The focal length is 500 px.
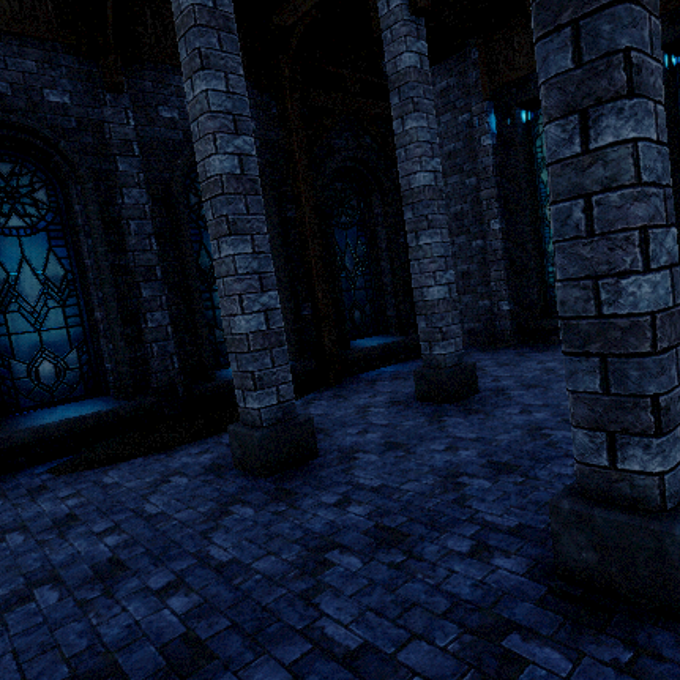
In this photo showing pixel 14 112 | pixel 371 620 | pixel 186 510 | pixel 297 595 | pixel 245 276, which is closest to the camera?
pixel 371 620

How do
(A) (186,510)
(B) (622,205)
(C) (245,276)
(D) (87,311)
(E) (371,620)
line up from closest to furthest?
(B) (622,205) → (E) (371,620) → (A) (186,510) → (C) (245,276) → (D) (87,311)

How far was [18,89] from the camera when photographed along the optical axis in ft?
24.8

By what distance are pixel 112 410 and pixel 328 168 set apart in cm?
608

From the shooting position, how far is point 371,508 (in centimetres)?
425

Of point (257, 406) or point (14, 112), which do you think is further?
point (14, 112)

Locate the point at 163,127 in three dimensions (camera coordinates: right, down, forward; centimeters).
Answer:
(-284, -349, 872)

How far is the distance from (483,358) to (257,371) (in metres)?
6.57

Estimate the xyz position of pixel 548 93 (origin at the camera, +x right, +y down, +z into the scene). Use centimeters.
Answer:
(107, -126, 248)

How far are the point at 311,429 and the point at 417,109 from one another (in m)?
4.66

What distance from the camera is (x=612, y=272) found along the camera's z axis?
235 centimetres

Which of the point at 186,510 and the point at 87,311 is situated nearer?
the point at 186,510

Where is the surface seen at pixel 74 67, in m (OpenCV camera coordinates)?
(-3.83, -4.01, 7.98)

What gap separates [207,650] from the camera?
2.86 meters

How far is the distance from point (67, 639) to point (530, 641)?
2706 mm

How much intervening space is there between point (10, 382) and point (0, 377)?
13 centimetres

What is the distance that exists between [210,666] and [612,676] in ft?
6.50

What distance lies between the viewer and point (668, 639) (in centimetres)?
222

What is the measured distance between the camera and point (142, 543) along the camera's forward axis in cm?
439

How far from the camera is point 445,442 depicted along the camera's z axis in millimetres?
5614

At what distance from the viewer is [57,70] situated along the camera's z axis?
25.7 feet

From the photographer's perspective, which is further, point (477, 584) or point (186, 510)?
point (186, 510)

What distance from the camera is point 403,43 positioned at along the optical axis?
22.9 feet
